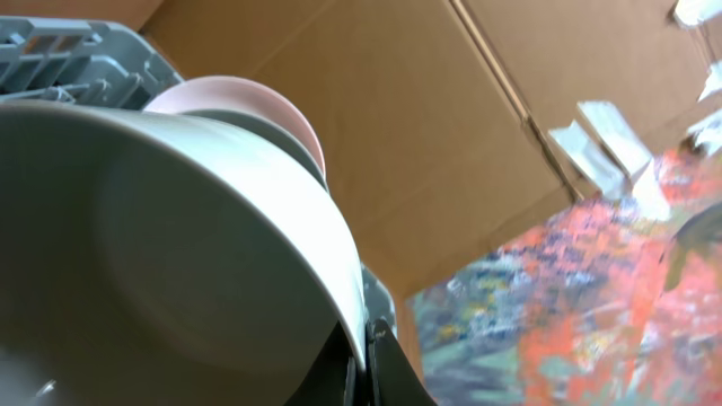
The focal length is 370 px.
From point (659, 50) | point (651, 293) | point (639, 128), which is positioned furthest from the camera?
point (651, 293)

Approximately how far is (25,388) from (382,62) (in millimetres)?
647

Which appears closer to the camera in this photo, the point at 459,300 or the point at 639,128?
the point at 639,128

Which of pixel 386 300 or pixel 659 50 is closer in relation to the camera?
pixel 386 300

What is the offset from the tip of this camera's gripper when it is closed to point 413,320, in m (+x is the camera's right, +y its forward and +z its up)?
(0.122, 0.775, -0.243)

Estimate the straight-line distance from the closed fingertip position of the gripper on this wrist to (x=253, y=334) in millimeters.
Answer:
59

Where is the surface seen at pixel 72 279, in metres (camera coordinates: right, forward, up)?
(-0.097, 0.122, -0.025)

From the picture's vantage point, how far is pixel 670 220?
782 mm

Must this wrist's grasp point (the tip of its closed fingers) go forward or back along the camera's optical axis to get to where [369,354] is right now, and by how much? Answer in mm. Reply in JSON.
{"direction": "back", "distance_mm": 22}

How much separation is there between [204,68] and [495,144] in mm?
568

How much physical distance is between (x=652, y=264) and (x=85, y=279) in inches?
40.88

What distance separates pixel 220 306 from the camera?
0.444 feet

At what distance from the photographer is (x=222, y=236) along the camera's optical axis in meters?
0.125

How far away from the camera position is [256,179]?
3.11 inches

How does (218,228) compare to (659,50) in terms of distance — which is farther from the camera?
(659,50)

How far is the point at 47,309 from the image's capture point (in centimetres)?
11.6

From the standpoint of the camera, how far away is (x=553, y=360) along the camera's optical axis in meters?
0.939

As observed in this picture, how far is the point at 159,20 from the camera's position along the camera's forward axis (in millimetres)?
641

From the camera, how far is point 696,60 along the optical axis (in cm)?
64.6

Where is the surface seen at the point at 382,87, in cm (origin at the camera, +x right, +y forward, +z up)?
(3.8, 67.7, 21.6)

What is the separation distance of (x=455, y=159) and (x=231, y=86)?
49.5 cm

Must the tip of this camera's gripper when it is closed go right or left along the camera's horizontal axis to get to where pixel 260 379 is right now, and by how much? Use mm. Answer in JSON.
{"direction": "left", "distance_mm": 36}

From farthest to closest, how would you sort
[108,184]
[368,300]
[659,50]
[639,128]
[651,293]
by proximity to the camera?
[651,293] > [639,128] > [659,50] > [368,300] > [108,184]

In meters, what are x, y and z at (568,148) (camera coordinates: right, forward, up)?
(0.402, 0.713, 0.110)

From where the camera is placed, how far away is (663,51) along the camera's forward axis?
0.642 metres

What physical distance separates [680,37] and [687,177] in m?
0.282

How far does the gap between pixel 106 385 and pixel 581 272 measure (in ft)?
3.073
